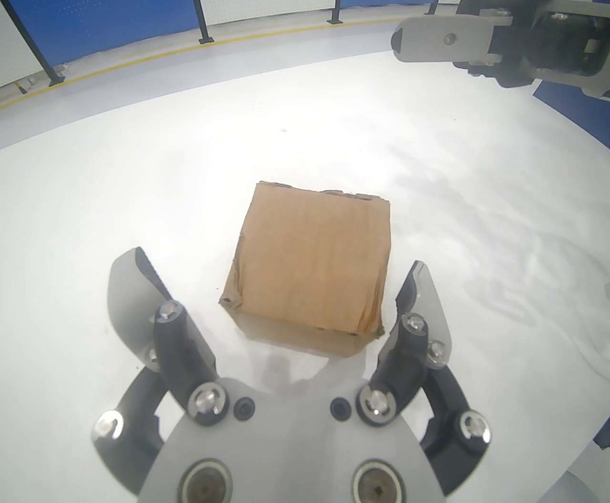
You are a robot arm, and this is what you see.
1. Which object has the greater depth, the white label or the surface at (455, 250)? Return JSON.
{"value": null}
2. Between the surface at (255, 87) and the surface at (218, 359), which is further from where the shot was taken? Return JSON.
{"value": "surface at (255, 87)"}
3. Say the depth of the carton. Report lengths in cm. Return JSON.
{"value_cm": 10.7}
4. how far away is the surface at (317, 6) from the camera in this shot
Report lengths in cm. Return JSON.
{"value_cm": 230.1}
